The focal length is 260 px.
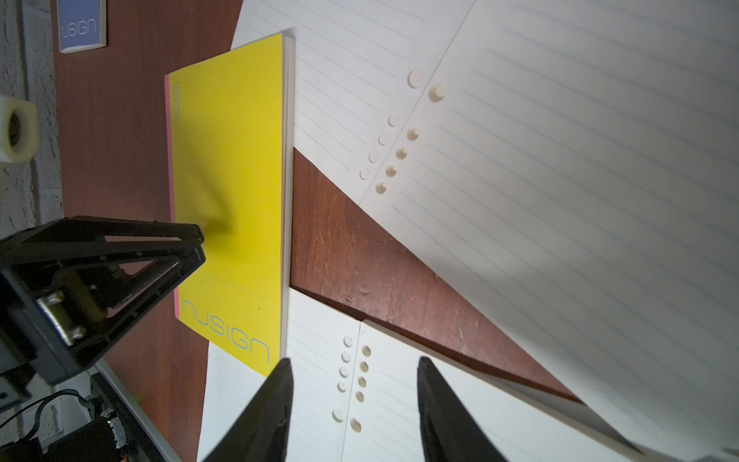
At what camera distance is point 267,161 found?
16.8 cm

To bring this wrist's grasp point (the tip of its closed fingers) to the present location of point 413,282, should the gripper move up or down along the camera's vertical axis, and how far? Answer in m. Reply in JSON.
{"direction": "up", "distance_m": 0.026}

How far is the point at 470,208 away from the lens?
11.3 centimetres

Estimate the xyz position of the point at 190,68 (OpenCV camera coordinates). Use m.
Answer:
(-0.133, -0.117, 0.202)

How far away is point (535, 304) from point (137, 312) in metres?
0.217

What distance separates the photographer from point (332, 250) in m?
0.154

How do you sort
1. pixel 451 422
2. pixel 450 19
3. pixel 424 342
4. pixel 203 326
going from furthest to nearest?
1. pixel 203 326
2. pixel 424 342
3. pixel 450 19
4. pixel 451 422

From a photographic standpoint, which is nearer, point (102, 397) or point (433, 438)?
point (433, 438)

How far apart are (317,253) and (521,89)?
125 mm

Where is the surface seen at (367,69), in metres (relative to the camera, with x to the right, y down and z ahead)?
(0.003, -0.075, 0.131)

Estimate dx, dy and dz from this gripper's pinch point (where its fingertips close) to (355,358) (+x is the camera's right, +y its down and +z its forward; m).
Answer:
(-0.004, 0.020, 0.056)

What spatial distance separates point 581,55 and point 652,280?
7.6cm

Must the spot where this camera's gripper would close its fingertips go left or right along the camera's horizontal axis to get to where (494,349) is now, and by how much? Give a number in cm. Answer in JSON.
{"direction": "right", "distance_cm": 5.9}

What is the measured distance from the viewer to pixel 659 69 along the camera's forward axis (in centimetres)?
8.2

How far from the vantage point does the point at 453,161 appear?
0.377 feet

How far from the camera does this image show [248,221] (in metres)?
0.183

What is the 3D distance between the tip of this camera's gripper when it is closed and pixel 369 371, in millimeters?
58

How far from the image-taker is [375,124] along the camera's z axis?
131 mm

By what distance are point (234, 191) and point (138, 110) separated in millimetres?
171

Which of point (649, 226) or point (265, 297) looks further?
point (265, 297)

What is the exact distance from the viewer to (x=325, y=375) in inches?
6.51

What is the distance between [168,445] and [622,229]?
1.454ft

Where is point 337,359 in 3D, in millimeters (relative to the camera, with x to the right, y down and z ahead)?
(-14, 75, 159)

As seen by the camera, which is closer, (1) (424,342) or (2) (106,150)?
(1) (424,342)

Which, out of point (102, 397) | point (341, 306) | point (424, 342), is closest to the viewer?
point (424, 342)

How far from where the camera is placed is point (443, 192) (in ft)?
0.388

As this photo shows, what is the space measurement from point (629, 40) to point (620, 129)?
26 mm
